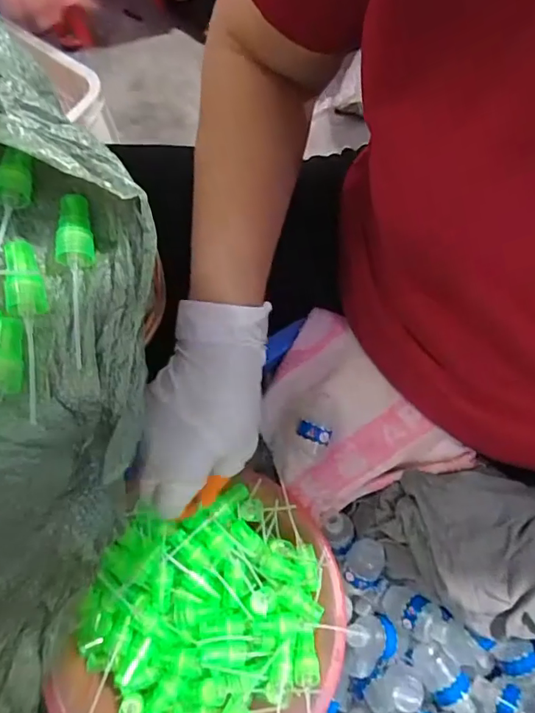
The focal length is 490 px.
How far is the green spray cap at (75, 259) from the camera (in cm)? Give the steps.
Opposite edges: (78, 194), (78, 370)
Physical size ≈ 9.0 cm
Apparent size = 370 - 194 = 176 px
Depth = focal length * physical size / apparent size = 490 * 9.0 / 176 = 25.1 cm
